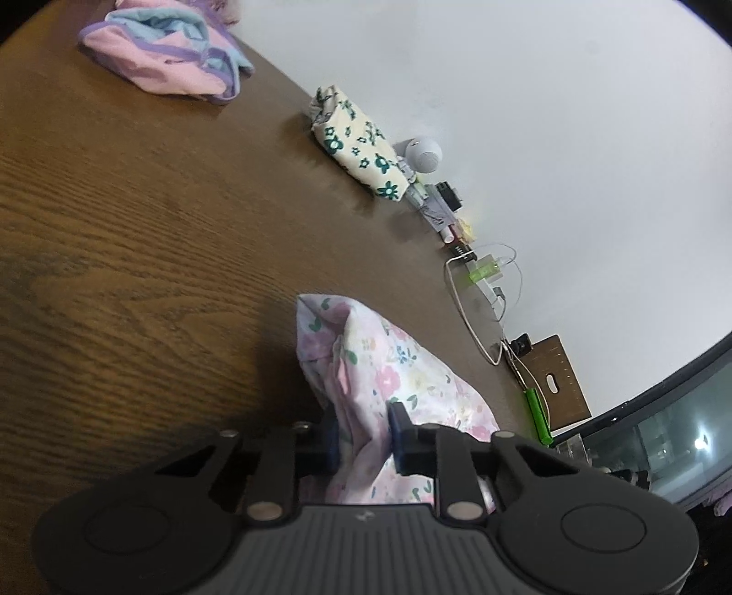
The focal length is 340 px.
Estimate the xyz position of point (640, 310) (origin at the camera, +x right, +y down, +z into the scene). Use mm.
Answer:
(1221, -100, 1163)

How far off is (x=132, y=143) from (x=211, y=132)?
0.083 meters

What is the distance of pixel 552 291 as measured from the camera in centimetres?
138.0

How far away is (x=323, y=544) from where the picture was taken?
5.1 cm

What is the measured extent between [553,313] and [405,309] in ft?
4.677

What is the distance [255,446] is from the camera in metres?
0.090

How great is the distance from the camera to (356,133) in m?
0.408

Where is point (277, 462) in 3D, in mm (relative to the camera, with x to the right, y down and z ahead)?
(-22, 32, 78)

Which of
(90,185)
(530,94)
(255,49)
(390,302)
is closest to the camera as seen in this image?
(90,185)

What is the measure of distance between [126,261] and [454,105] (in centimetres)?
73.6

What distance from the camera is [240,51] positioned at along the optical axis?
341 mm

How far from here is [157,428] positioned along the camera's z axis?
97 mm

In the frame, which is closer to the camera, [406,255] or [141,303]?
[141,303]

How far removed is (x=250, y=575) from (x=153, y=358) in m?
0.094

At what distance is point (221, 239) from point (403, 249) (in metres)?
0.332

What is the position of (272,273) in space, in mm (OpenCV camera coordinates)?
(-55, -34, 194)

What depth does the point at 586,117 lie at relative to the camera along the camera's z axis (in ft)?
2.092

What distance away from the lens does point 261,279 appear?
0.599 ft

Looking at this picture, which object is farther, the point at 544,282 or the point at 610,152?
the point at 544,282

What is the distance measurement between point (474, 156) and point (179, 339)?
0.825m

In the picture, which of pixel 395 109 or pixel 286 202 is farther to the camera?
pixel 395 109

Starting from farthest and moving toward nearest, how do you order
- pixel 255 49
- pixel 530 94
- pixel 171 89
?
pixel 530 94, pixel 255 49, pixel 171 89

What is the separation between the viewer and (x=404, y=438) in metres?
0.106
